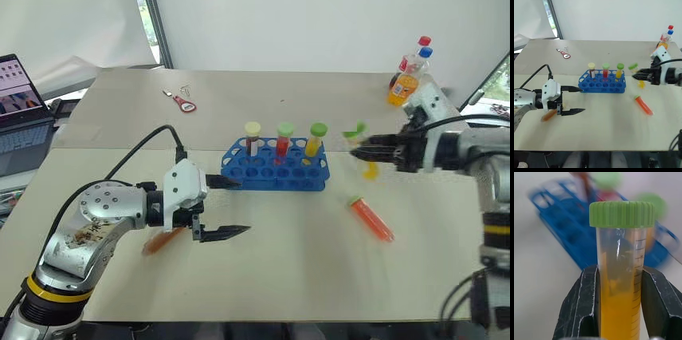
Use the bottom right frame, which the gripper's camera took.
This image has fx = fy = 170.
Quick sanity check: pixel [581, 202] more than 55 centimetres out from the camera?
Nope
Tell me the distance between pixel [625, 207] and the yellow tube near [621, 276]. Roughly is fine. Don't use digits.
Three centimetres
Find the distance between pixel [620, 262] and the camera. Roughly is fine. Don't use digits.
Eight centimetres
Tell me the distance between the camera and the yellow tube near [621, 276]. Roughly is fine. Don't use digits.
Nine centimetres
